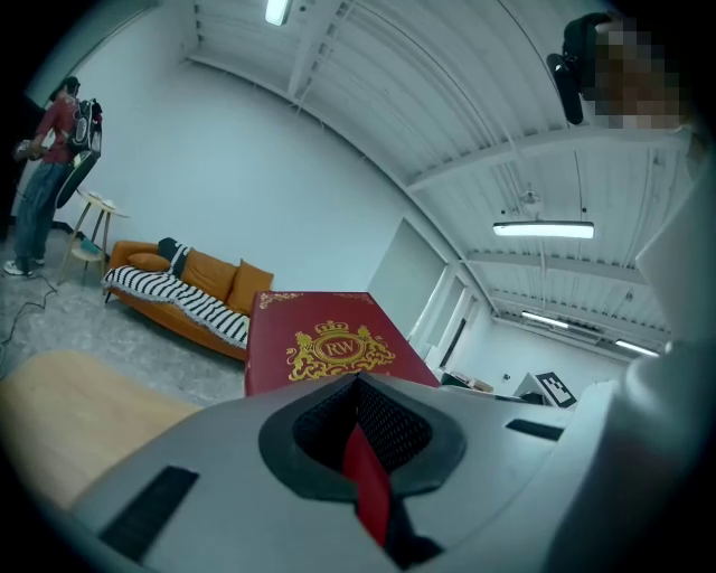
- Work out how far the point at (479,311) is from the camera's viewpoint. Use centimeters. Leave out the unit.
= 417
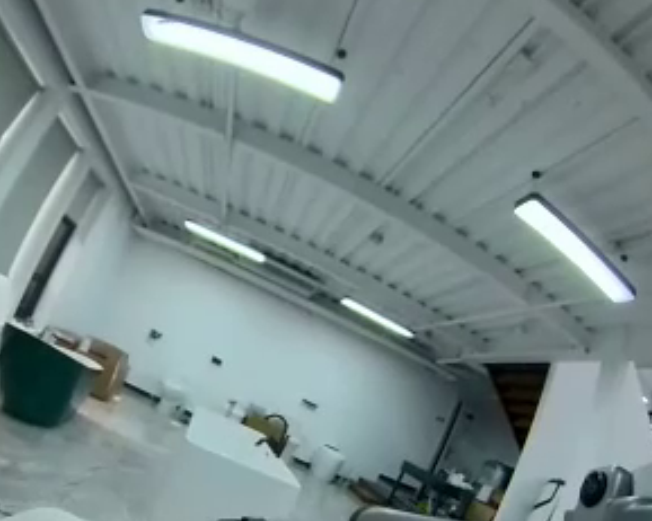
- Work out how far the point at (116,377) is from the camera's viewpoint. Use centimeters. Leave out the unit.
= 348
